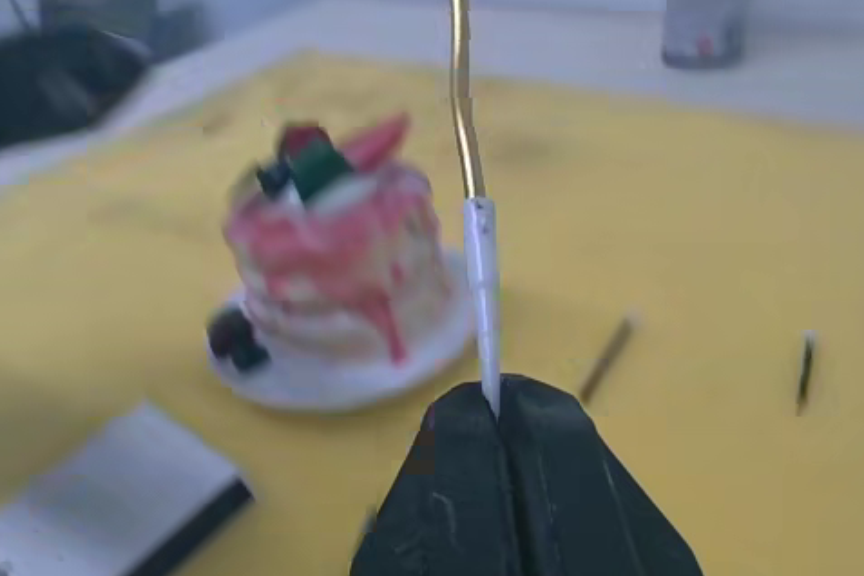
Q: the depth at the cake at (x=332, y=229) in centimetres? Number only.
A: 24.8
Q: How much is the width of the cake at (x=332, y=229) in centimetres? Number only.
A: 7.8
